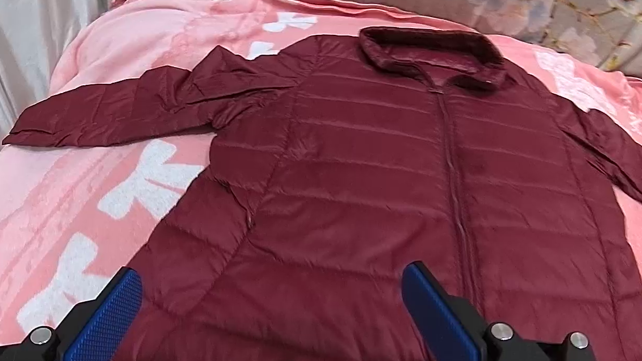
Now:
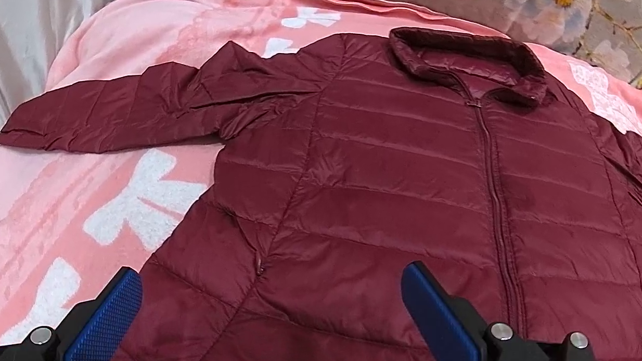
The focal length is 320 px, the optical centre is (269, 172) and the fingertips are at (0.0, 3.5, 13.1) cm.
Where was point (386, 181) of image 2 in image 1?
[353, 154]
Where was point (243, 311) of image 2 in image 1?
[238, 256]
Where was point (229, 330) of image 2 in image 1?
[227, 270]
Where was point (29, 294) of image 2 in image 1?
[50, 265]
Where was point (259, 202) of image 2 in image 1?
[248, 174]
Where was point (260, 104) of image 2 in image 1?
[246, 98]
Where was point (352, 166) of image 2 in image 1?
[325, 144]
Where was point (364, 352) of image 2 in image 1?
[336, 280]
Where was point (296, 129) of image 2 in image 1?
[277, 118]
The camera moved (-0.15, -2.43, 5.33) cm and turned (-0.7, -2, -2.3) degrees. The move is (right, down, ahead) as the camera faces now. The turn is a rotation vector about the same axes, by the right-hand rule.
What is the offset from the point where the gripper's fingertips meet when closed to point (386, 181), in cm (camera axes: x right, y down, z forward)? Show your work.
In image 1: (353, 154)
Lens distortion: small
Without the rotation = (353, 154) rotated by (0.7, 2, 2.3) degrees = (366, 154)
Parallax in y = 154 - 181 = -27 px
Pixels from centre = 154 - 172 = -18 px
Depth = (focal length · move down - pixels from centre · move ahead) / parallax = (320 · (-2.43) - (-18) · 5.33) / (-27) = (-777.6 - (-95.94)) / (-27) = -681.66 / (-27) = 25.2 cm
Right of the camera ≈ 9.7 cm
Down from the camera ≈ 0.7 cm
Offset = (right, down, depth) - fingertips = (9.7, 0.7, 25.2) - (0.0, 3.5, 13.1) = (9.7, -2.8, 12.1) cm
Is that point where the fingertips would close? no
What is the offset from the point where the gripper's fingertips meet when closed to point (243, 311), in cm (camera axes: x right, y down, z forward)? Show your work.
In image 1: (238, 256)
Lens distortion: too large to triangulate
Depth by eye ≈ 17.5 cm
Right of the camera ≈ -1.5 cm
Down from the camera ≈ 8.2 cm
Offset = (right, down, depth) - fingertips = (-1.5, 8.2, 17.5) - (0.0, 3.5, 13.1) = (-1.5, 4.7, 4.4) cm
Is that point where the fingertips would close? no
